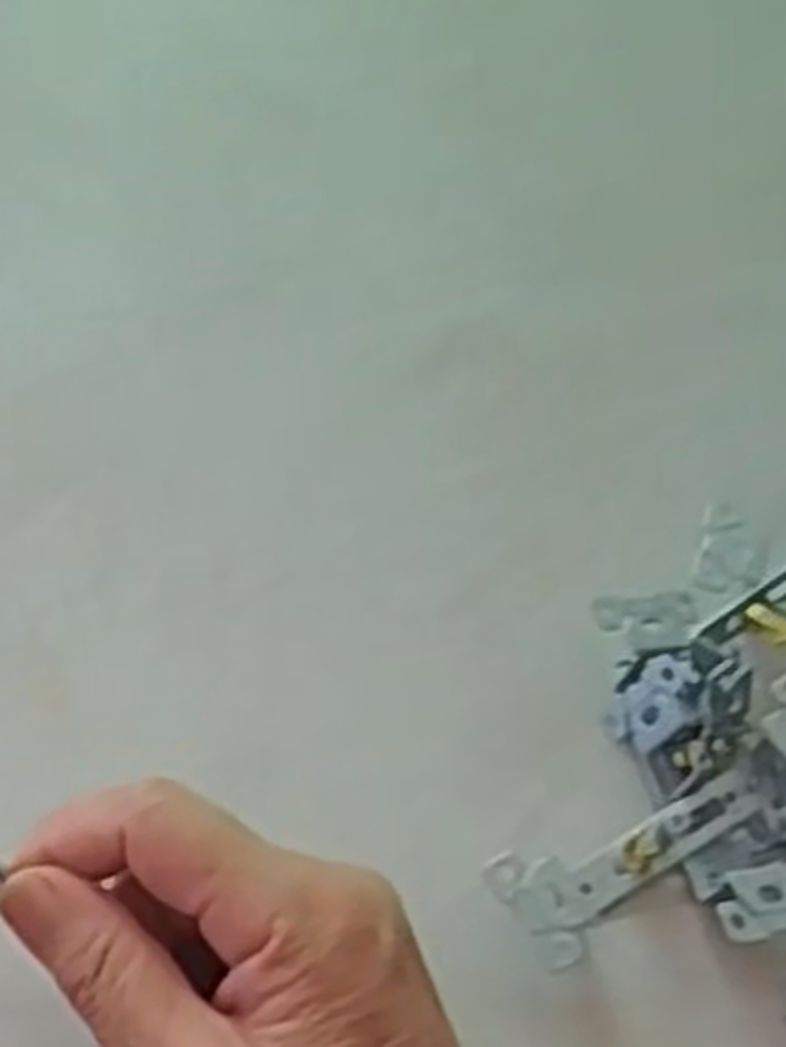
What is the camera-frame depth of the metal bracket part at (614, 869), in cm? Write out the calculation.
Edge pixels: (522, 925), (738, 769)
Real span across the line of sight ≈ 7.2 cm
Apparent span = √((738 - 522)² + (925 - 769)²) = 266 px
Focal length ≈ 1470 px
Depth = focal length × real span / apparent span = 1470 × 7.2 / 266 = 39.8 cm
